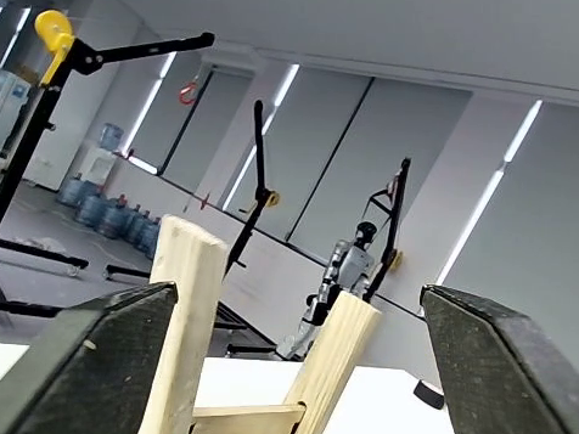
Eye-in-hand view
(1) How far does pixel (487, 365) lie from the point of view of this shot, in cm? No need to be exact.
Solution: 6 cm
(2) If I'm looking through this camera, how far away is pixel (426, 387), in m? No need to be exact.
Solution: 0.98 m
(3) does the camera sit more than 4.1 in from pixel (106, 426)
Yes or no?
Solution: No
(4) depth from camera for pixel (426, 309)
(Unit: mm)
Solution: 97 mm
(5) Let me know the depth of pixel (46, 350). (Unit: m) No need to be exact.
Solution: 0.06 m
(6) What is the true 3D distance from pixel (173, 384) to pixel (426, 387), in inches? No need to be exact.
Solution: 41 in
